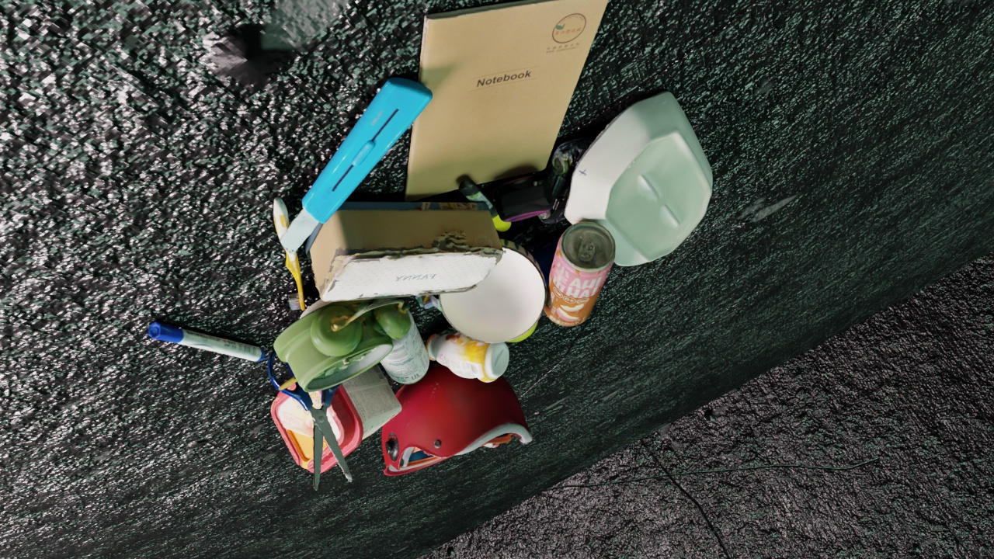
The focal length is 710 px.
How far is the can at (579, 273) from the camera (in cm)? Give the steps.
Opposite edges: (594, 221), (565, 326)
True size ≈ 11.5 cm
Apparent size = √((594 − 565)² + (326 − 221)²) = 109 px
Distance from the camera = focal length × true size / apparent size = 710 × 11.5 / 109 = 74.9 cm
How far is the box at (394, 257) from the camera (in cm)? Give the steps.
Opposite edges: (309, 254), (501, 241)
True size ≈ 17.8 cm
Apparent size = √((501 − 309)² + (254 − 241)²) = 192 px
Distance from the camera = focal length × true size / apparent size = 710 × 17.8 / 192 = 65.8 cm
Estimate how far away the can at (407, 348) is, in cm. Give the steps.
Opposite edges: (415, 323), (387, 373)
True size ≈ 6.9 cm
Apparent size = √((415 − 387)² + (373 − 323)²) = 57 px
Distance from the camera = focal length × true size / apparent size = 710 × 6.9 / 57 = 85.9 cm
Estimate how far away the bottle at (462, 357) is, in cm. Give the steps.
Opposite edges: (426, 347), (508, 365)
True size ≈ 10.8 cm
Apparent size = √((508 − 426)² + (365 − 347)²) = 84 px
Distance from the camera = focal length × true size / apparent size = 710 × 10.8 / 84 = 91.3 cm
